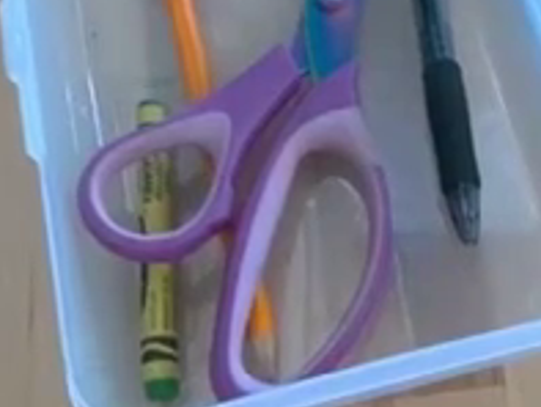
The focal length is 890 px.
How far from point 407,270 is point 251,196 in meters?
0.045

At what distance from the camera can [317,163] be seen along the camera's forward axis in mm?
243

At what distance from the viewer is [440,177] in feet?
0.786

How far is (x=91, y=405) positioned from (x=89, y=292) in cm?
3.4

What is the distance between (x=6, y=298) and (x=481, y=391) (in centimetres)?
12.4

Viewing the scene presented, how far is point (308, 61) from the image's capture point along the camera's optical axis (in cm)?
25.0

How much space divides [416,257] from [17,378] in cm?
10.4

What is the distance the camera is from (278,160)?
231mm

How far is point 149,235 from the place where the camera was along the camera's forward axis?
0.226m

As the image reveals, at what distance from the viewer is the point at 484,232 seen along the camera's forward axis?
0.782 ft

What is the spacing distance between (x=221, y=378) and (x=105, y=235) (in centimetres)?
4.4

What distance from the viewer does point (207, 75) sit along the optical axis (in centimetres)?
26.7

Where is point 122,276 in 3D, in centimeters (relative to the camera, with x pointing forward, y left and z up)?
(24.2, 3.6, -1.9)

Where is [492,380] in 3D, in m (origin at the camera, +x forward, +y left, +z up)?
(0.223, -0.057, -0.046)

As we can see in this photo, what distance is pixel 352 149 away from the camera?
0.791 ft

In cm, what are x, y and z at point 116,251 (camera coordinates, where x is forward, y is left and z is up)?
(22.5, 3.5, -1.2)

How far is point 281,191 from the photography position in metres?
0.229
